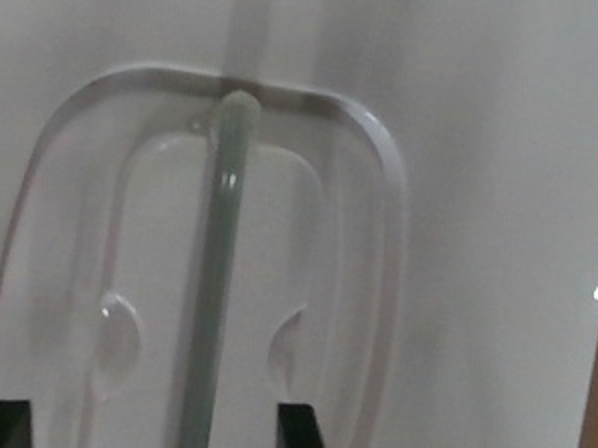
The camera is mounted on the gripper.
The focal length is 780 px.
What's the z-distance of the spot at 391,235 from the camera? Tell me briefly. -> About 20.6 cm from the camera.
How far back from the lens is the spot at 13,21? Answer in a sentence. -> I'd say 15.7 cm.
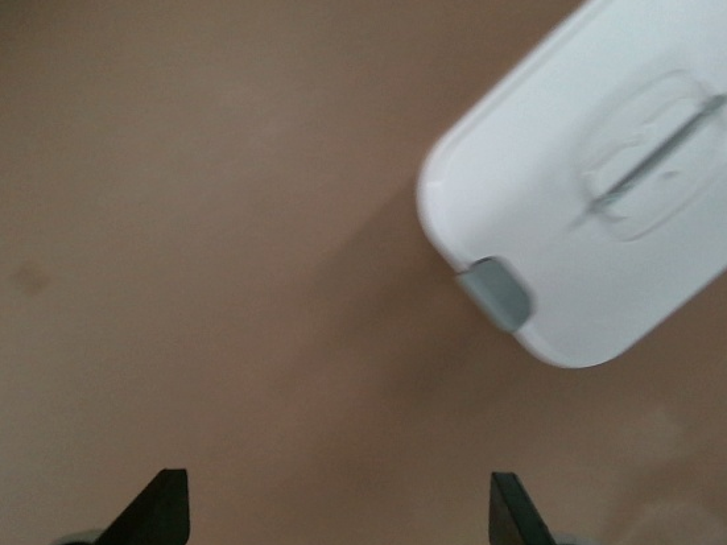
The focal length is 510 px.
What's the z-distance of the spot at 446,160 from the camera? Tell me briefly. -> About 37.8 cm from the camera.
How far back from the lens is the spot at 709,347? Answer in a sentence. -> I'd say 59.8 cm.
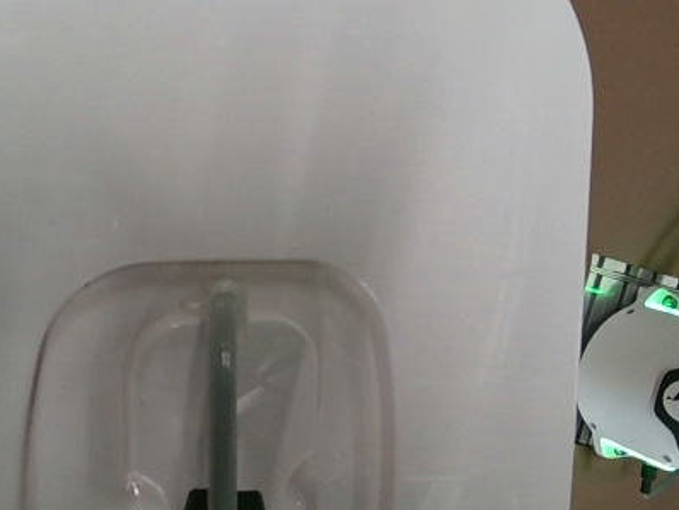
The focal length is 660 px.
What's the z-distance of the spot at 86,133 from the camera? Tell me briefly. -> About 16.6 cm from the camera.
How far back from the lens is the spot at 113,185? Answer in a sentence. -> I'd say 17.0 cm.
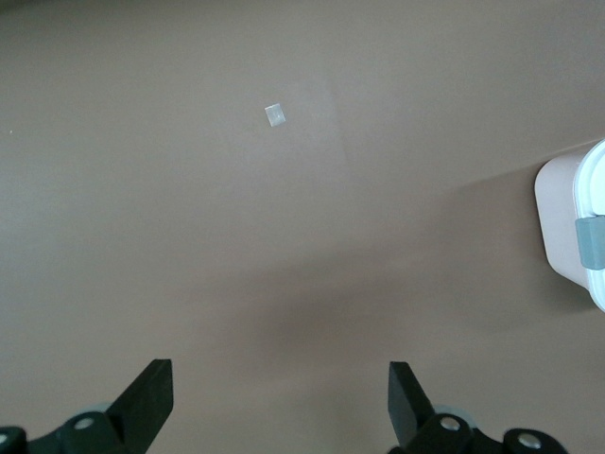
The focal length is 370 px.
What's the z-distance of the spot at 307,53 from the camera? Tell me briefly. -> About 54.8 cm from the camera.
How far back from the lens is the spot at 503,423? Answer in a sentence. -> I'd say 63.8 cm.
